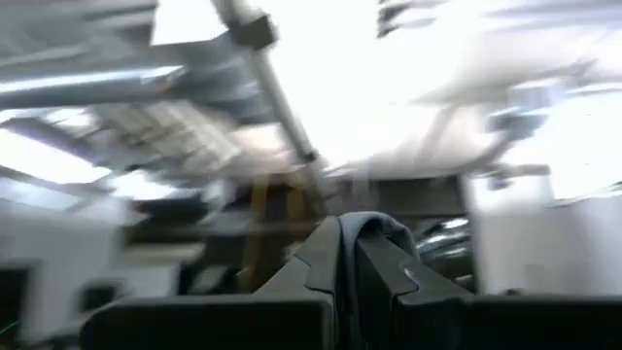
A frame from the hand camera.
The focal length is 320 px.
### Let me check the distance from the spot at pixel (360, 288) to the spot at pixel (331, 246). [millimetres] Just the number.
14

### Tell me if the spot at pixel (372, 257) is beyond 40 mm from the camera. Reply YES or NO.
YES

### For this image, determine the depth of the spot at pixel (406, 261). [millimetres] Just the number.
72

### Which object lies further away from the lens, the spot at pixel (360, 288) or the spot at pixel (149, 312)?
spot at pixel (360, 288)

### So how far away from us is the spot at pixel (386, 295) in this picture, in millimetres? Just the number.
63

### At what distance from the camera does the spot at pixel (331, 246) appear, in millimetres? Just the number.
81

